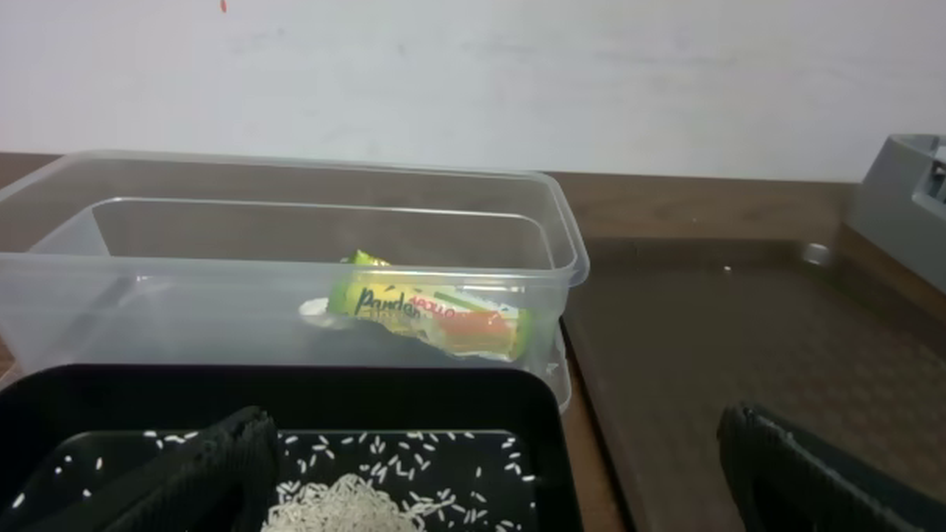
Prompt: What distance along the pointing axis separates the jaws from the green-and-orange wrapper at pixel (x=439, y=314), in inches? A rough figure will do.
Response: About 6 inches

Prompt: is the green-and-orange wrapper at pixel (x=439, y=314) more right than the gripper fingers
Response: No

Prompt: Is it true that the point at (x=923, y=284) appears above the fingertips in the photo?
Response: Yes

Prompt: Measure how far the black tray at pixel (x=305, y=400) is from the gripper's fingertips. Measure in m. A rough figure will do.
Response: About 0.21 meters

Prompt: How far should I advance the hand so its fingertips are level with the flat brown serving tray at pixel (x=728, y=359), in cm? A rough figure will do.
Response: About 21 centimeters

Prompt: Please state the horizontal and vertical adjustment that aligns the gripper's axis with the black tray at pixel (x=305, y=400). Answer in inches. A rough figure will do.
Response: Left: 4 inches, then down: 5 inches

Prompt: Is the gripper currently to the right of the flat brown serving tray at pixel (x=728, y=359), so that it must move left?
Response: No

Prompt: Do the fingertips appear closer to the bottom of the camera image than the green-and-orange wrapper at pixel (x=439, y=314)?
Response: Yes

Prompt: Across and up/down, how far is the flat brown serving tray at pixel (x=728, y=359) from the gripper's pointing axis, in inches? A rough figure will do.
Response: Right: 6 inches, then down: 6 inches

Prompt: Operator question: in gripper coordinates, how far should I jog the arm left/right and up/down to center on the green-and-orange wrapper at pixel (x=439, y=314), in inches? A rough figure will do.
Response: Left: 1 inch and down: 3 inches

